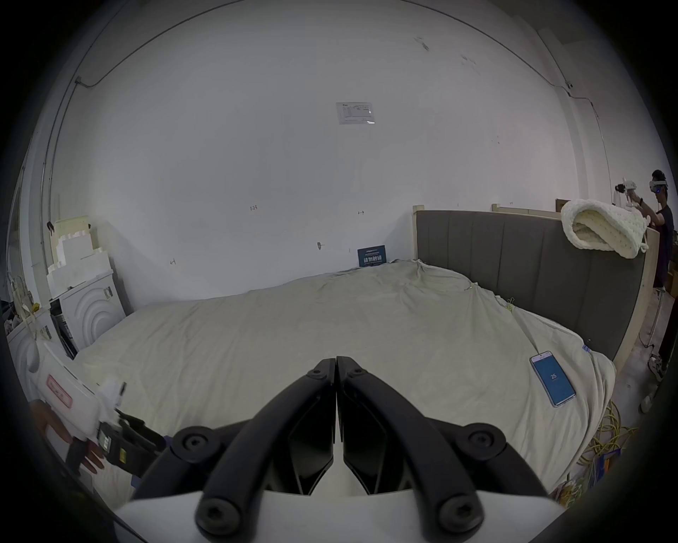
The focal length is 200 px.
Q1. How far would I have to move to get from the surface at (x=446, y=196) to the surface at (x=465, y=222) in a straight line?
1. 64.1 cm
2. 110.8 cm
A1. 1

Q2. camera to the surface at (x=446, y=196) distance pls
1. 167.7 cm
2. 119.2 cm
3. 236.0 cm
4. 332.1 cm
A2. 2

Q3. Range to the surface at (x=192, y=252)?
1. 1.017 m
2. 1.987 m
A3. 1

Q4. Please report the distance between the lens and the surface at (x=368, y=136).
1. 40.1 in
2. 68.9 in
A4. 1

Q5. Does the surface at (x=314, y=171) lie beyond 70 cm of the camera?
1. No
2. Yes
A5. 2

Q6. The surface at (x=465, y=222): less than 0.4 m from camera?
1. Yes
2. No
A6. 2

